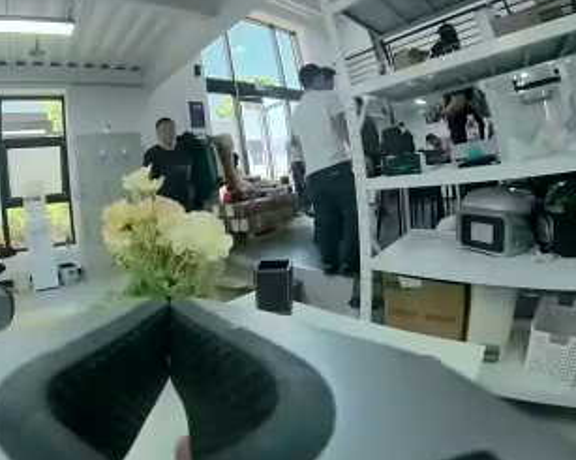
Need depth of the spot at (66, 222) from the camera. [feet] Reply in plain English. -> The spot at (66, 222) appears at a camera distance of 9.8 feet.
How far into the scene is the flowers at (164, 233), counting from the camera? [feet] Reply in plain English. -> Relative to the camera, the flowers at (164, 233) sits at a depth of 0.8 feet.
